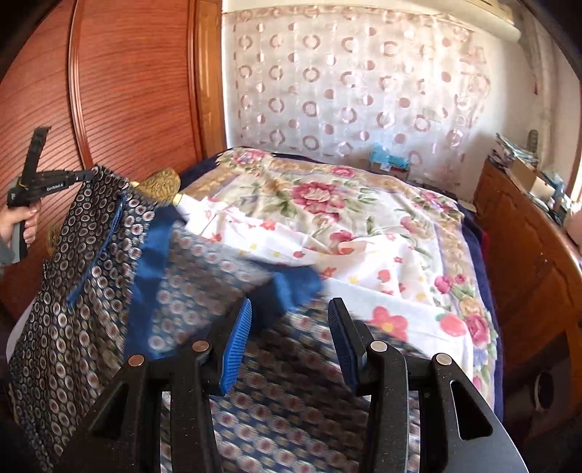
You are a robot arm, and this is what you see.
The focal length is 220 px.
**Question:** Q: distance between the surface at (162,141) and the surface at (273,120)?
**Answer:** roughly 114.4 cm

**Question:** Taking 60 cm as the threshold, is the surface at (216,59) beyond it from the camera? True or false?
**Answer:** true

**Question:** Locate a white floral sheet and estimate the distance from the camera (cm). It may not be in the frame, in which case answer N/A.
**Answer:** (382,262), 53.1 cm

